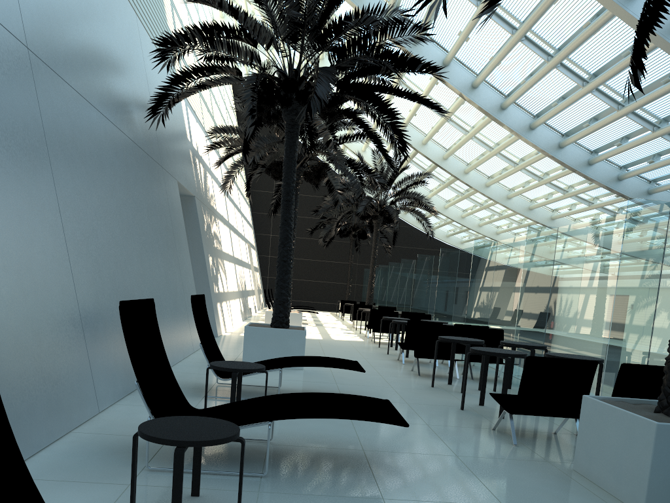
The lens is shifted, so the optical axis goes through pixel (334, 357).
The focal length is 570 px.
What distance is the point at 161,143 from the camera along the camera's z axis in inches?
402

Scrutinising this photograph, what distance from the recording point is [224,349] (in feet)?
36.9

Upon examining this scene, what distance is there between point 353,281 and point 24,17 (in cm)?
2960

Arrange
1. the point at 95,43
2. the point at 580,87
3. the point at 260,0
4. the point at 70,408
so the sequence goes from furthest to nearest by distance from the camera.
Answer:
the point at 580,87, the point at 260,0, the point at 95,43, the point at 70,408

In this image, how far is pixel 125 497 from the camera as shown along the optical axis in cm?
344

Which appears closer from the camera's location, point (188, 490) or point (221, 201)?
point (188, 490)

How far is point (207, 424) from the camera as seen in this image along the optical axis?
3293mm

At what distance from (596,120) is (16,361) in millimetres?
14538

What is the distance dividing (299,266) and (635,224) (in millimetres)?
28339

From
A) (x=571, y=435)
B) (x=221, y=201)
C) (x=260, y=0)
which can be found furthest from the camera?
(x=221, y=201)

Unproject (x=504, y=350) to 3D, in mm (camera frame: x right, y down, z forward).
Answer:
(2089, -87, 7044)

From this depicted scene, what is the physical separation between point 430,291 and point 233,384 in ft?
43.3

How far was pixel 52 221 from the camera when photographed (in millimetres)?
4968

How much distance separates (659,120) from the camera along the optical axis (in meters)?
12.8

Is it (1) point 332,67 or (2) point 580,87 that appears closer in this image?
(1) point 332,67

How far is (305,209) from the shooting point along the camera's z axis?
33.6 m

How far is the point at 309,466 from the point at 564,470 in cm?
218

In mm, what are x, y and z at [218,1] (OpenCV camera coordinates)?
(-1615, -4921, 7890)

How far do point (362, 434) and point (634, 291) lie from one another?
372cm

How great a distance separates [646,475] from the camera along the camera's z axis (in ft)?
12.6

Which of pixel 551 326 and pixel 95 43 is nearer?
pixel 95 43

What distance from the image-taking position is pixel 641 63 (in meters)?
5.83

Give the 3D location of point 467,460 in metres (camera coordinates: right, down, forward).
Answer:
(1.13, 0.87, 4.85)
